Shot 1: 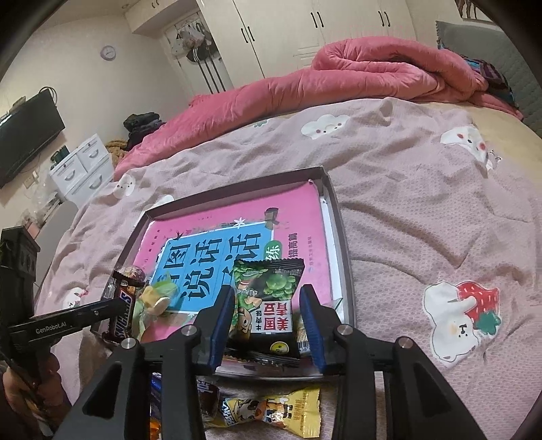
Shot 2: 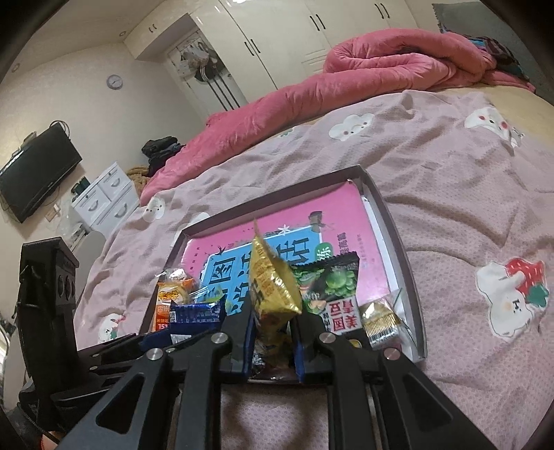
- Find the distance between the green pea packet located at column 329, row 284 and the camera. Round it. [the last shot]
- 13 centimeters.
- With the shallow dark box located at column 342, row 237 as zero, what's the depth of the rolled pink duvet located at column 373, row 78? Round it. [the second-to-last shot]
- It's 28 centimeters deeper.
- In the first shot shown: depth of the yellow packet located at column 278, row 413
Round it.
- Its depth is about 10 centimeters.
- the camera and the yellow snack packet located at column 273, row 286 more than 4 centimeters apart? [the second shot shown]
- yes
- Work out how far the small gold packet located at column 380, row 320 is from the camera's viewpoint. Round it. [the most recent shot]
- It's about 12 centimeters away.
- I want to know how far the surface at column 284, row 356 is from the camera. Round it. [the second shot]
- 11 centimeters.
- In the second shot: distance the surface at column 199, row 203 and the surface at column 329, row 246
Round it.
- About 30 centimeters.
